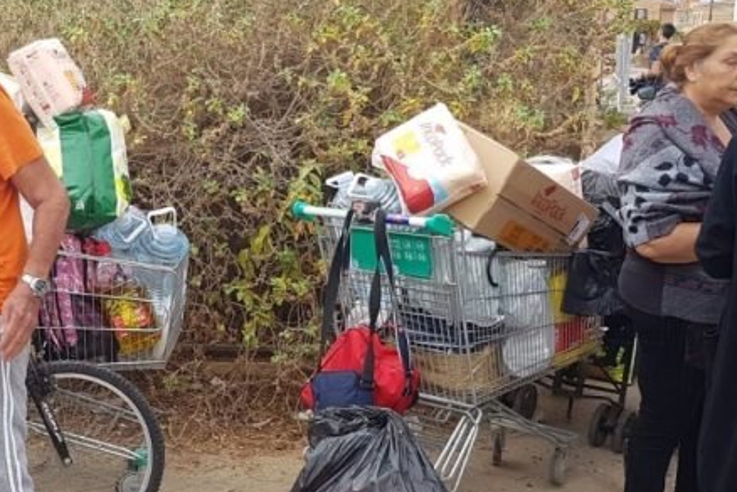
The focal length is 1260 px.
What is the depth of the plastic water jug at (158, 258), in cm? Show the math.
Opposite edges: (165, 207), (158, 300)
Real size: about 35.4 cm
Size in the image = sqrt((165 - 158)^2 + (300 - 207)^2) = 93 px
Distance = focal length * real size / size in the image = 1260 * 35.4 / 93 = 479.6 cm
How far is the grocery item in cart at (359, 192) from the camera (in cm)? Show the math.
Opposite edges: (326, 188), (399, 196)
Real size: about 27.9 cm
Size in the image = sqrt((399 - 326)^2 + (196 - 188)^2) = 73 px
Distance = focal length * real size / size in the image = 1260 * 27.9 / 73 = 481.6 cm
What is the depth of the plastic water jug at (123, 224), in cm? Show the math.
Opposite edges: (102, 242), (144, 210)
Real size: about 20.0 cm
Size in the image = sqrt((144 - 102)^2 + (242 - 210)^2) = 53 px
Distance = focal length * real size / size in the image = 1260 * 20.0 / 53 = 475.5 cm
